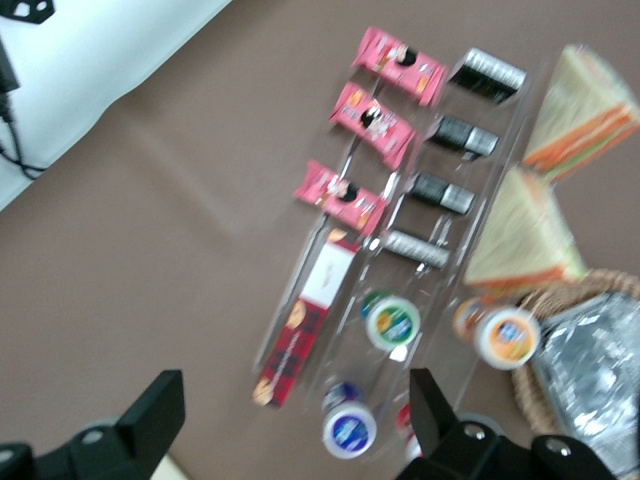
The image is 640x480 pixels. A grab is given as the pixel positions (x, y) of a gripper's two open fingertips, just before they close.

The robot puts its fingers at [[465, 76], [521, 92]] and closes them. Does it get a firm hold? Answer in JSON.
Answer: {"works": false, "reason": "finger_hits_object"}

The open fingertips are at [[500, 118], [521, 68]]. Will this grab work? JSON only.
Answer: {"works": true}

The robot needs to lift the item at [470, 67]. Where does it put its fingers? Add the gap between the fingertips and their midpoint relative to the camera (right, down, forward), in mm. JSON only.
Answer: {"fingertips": [[469, 48], [486, 105]], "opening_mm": 75, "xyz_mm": [191, -203, 475]}

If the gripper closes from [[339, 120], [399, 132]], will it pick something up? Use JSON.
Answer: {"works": false, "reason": "too_narrow"}

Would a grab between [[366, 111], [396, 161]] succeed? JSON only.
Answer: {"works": false, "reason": "too_narrow"}

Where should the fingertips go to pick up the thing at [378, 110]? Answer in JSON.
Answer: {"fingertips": [[351, 151], [387, 102]]}

